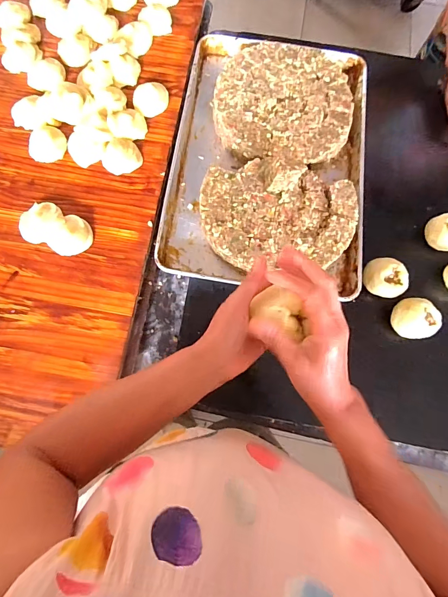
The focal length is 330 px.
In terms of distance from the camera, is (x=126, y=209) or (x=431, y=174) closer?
(x=126, y=209)

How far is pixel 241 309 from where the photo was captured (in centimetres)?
35.0

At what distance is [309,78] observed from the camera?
0.719 m

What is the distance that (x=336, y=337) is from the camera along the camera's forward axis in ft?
1.052

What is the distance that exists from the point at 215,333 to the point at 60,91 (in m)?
0.621

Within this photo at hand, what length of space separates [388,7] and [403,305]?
2082 mm

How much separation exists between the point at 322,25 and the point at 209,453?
2.246 meters

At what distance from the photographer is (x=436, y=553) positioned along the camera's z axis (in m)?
0.342

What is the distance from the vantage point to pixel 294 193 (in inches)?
26.17

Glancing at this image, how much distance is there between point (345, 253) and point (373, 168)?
238 millimetres

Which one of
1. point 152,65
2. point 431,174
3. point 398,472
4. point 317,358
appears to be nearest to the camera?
point 317,358

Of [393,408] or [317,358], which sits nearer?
[317,358]

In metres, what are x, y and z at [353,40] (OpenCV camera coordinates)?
(0.679, -1.378, 1.672)

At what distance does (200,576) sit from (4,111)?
2.861ft

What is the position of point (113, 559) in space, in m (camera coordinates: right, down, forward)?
(-0.069, 0.155, 0.209)

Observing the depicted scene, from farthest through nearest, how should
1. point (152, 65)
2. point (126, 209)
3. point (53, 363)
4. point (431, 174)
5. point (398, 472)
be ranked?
1. point (431, 174)
2. point (152, 65)
3. point (126, 209)
4. point (53, 363)
5. point (398, 472)

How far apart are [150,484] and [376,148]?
2.709ft

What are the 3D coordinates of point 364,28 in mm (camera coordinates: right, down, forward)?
(760, -1487, 1723)

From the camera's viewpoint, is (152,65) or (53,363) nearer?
(53,363)

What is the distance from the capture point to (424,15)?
1718 mm

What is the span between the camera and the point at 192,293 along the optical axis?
2.199ft

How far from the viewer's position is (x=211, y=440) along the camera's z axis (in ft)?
1.132

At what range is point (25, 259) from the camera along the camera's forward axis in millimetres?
604
